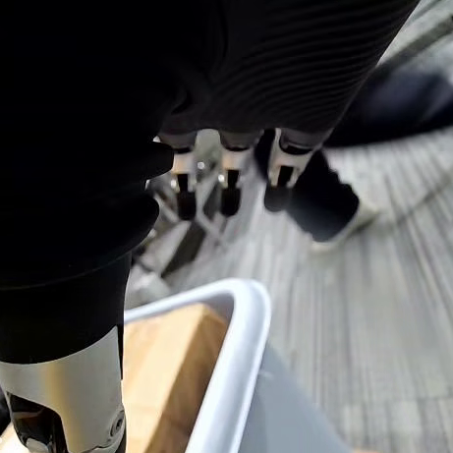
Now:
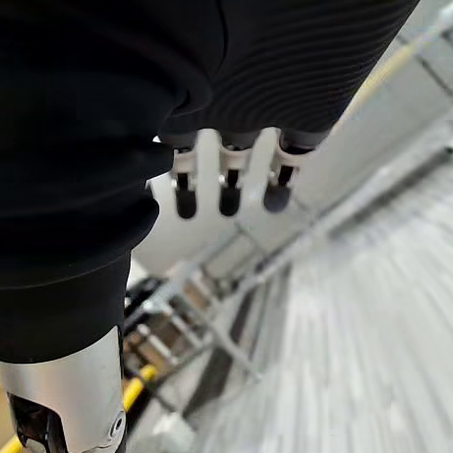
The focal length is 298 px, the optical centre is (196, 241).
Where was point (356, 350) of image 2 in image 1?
[298, 248]
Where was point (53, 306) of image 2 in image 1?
on the gripper
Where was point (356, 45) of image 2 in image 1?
on the gripper
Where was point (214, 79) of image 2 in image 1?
on the gripper
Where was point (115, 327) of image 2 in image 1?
on the gripper
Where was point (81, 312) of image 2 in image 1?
on the gripper
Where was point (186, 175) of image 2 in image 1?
on the gripper
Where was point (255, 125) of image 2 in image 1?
on the gripper
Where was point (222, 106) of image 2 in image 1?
on the gripper
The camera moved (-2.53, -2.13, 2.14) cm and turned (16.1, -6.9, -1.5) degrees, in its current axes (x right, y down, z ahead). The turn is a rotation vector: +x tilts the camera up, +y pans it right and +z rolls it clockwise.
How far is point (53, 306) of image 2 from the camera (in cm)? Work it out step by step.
In image 1: it moves with the camera, so can't triangulate
Depth by eye: about 6.6 cm
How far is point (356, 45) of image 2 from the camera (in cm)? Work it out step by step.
In image 1: it moves with the camera, so can't triangulate
Depth by eye: about 6.8 cm
